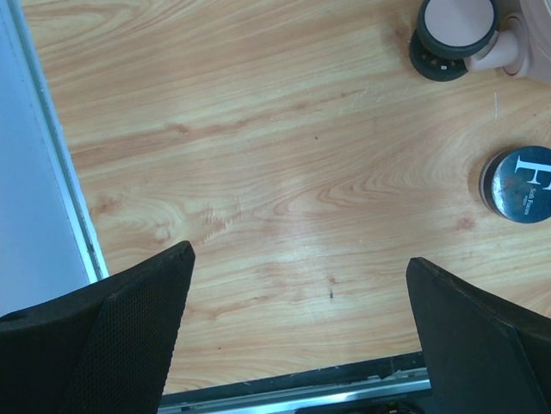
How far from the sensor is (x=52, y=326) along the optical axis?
7.2 centimetres

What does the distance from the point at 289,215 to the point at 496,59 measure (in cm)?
20.5

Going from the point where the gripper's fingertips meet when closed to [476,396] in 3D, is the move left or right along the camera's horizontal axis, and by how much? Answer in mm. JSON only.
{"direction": "right", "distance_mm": 39}

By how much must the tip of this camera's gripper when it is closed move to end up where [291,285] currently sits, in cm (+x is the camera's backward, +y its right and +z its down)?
(-20.6, 0.6, 5.5)

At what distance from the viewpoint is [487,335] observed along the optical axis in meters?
0.081

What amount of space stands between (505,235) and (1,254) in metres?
0.453

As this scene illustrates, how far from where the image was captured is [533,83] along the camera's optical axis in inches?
11.66

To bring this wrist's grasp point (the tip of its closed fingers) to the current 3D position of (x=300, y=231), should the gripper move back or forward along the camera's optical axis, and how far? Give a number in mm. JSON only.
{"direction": "forward", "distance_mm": 197}

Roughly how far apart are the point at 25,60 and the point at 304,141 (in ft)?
0.929

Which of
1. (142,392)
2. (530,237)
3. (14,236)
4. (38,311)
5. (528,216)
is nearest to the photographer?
(38,311)

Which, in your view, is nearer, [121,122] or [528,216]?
[528,216]

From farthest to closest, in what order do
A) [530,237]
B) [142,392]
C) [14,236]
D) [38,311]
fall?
[14,236] > [530,237] > [142,392] > [38,311]

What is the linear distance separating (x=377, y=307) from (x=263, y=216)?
13.8 centimetres

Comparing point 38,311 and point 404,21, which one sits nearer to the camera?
point 38,311

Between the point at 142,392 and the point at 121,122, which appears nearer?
the point at 142,392

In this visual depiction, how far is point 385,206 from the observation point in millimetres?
331

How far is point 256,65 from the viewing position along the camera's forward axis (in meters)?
0.327

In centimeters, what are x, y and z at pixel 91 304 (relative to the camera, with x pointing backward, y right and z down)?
(-8.8, -4.2, 2.3)

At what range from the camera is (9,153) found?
14.60 inches

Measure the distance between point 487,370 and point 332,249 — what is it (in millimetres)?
264

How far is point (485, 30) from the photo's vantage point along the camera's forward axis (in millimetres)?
246

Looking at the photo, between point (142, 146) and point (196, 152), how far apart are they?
0.052 metres

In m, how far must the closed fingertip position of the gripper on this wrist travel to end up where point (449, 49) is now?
0.200

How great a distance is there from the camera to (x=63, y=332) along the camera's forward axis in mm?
73

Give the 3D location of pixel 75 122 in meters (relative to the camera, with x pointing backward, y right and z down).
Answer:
(-0.358, -0.186, -0.078)

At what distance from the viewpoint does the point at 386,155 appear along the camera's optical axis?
0.323m

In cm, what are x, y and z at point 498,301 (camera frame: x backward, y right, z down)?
(-9.3, 5.8, 2.5)
